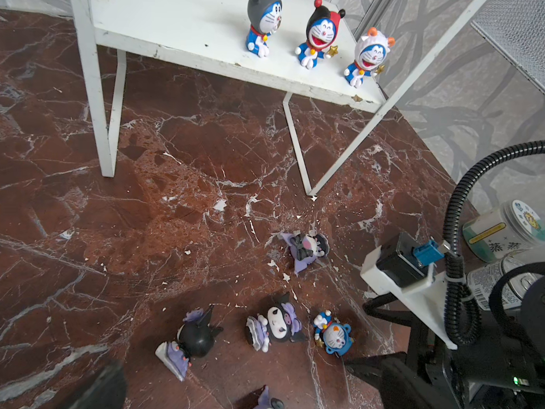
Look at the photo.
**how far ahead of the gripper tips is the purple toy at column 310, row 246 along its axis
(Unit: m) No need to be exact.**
Roughly 0.22 m.

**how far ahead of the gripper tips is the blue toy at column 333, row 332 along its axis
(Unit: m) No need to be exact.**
Roughly 0.16 m.

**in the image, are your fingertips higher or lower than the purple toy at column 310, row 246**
Lower.

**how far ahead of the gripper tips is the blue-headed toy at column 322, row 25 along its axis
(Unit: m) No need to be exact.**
Roughly 0.22 m.

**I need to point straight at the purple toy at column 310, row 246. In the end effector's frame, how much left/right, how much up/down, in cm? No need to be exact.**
Right 8 cm and down 8 cm.

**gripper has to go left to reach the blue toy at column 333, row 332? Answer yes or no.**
No.

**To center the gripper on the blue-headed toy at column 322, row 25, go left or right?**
Right.

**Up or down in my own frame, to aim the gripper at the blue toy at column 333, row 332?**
Down.

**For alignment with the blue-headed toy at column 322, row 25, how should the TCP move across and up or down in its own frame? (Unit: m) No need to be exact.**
Right 0.07 m and up 0.13 m.

